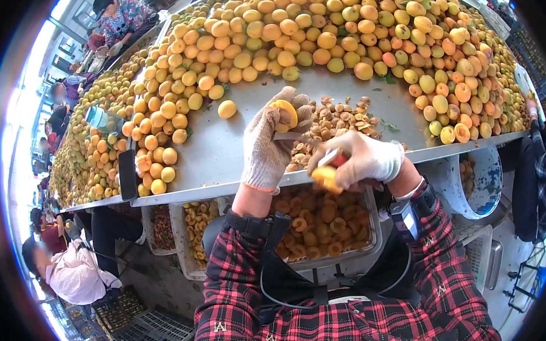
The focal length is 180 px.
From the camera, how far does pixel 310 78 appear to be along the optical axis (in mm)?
454

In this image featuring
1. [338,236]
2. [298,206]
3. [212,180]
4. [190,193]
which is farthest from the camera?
[298,206]

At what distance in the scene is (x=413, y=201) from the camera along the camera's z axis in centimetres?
20.7

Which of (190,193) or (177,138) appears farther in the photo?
(177,138)

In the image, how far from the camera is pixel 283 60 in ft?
1.378

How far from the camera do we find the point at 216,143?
1.563 feet

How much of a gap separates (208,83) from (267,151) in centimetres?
34.0

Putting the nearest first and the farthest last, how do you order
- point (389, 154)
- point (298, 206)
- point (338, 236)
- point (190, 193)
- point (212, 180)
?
point (389, 154), point (190, 193), point (212, 180), point (338, 236), point (298, 206)

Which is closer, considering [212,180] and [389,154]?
[389,154]

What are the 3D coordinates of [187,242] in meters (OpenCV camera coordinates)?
(-0.458, 0.377, 0.854)

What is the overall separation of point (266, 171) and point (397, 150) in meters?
0.194

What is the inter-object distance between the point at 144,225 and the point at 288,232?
37.91 inches

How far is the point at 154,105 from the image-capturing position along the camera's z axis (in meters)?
0.495

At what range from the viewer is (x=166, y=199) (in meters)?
0.430

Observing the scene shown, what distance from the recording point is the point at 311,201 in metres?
0.581

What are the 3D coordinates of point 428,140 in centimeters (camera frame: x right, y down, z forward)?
(40.7, -8.3, 35.3)

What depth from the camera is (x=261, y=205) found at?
0.949ft

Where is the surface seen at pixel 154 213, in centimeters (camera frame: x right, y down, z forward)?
(-73.3, 26.2, 93.9)

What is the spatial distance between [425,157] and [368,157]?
230 mm

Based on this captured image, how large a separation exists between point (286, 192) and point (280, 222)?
396 millimetres

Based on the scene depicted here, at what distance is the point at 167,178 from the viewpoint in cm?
47.3

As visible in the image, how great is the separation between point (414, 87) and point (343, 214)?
0.427 metres

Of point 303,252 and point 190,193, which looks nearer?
point 190,193
